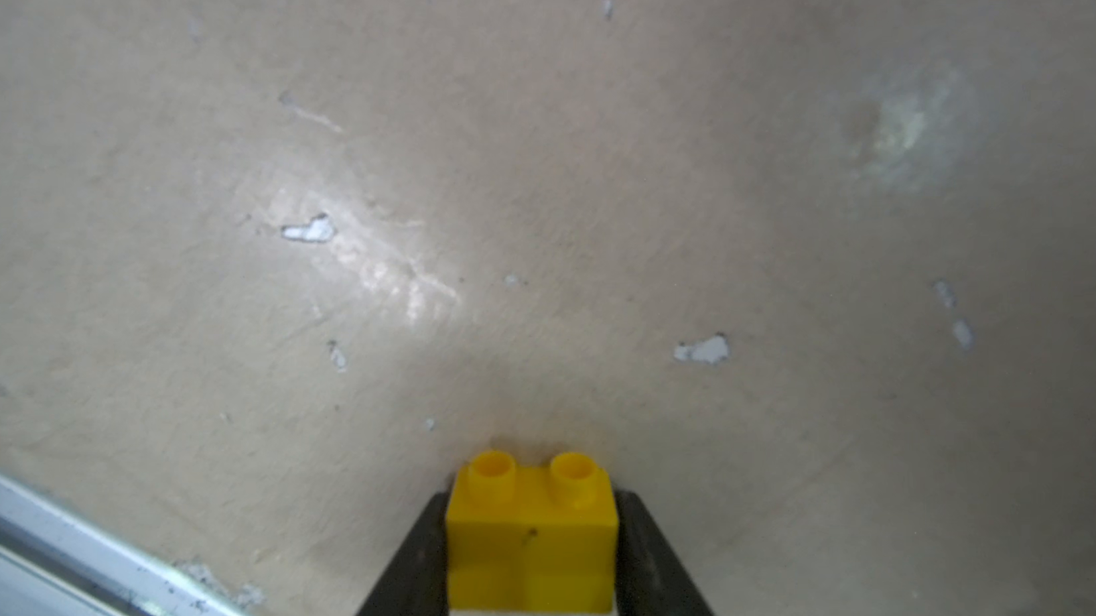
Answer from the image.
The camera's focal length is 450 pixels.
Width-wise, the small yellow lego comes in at 1.2 in.
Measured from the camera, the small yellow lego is 3.2 in away.
